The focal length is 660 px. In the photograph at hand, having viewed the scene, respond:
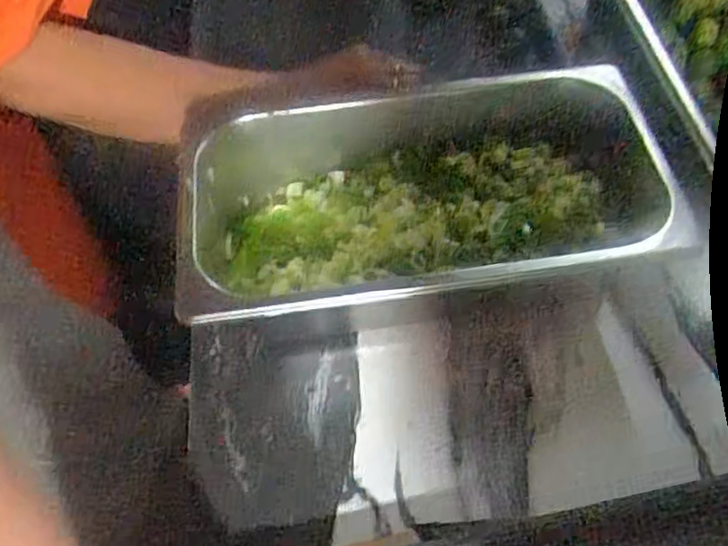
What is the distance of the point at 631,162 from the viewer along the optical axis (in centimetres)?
45.7

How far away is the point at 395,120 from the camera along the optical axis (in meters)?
0.494

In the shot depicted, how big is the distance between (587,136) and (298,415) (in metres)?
0.283

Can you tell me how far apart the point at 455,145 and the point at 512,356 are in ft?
0.525

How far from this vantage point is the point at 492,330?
1.529 ft

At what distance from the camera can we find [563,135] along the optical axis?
1.577 ft

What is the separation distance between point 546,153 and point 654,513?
0.251m

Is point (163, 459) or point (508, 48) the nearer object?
point (163, 459)

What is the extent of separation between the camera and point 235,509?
0.408m

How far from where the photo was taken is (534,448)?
42.4cm

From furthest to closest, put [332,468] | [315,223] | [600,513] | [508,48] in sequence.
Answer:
1. [508,48]
2. [315,223]
3. [332,468]
4. [600,513]

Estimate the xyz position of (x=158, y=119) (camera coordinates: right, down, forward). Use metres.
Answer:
(-0.168, -0.126, 0.542)

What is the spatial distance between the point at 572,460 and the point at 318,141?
28.9 centimetres

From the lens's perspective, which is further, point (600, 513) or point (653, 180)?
point (653, 180)

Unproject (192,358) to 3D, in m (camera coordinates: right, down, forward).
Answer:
(-0.123, 0.061, 0.474)

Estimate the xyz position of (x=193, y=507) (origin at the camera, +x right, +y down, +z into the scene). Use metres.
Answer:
(-0.104, 0.144, 0.405)

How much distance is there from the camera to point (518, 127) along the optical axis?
0.488m

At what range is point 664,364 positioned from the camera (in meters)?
0.444

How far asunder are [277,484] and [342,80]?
34.7cm

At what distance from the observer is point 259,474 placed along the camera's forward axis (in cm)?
42.4

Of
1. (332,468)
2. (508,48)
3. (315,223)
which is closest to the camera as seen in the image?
(332,468)

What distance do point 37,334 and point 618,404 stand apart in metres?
0.393

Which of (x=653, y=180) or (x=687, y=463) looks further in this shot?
(x=653, y=180)
